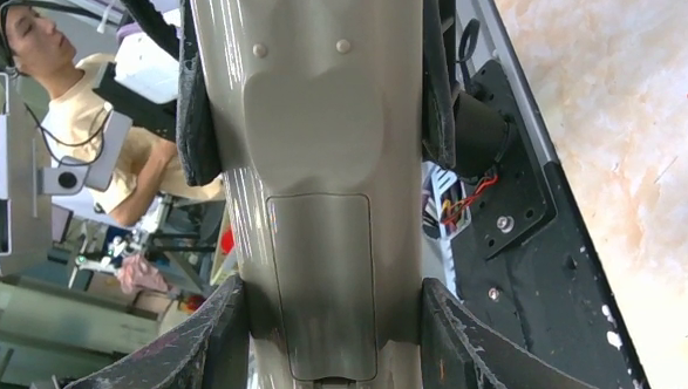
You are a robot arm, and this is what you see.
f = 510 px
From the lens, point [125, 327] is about 438.8 cm away.
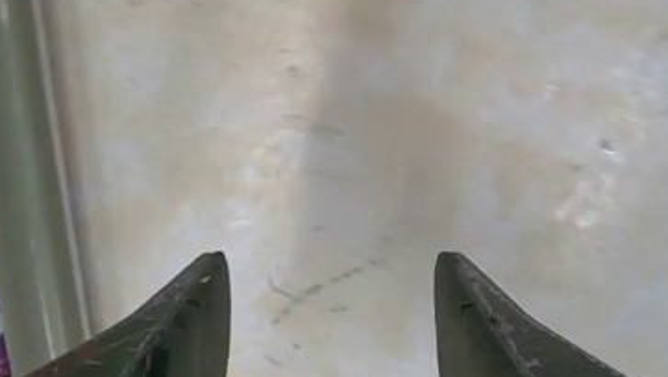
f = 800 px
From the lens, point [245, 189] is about 20.3 cm away.
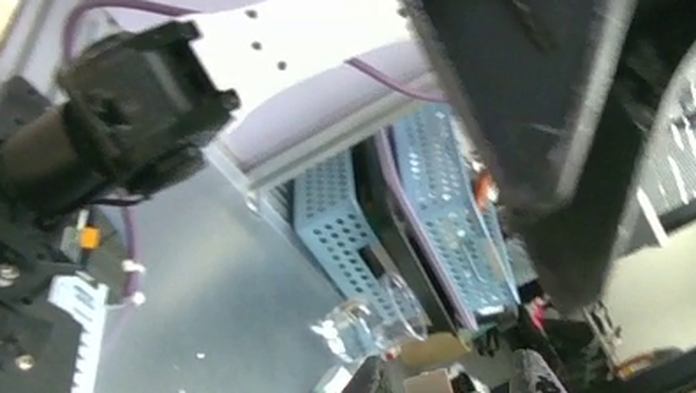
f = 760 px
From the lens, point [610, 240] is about 19.2 cm away.
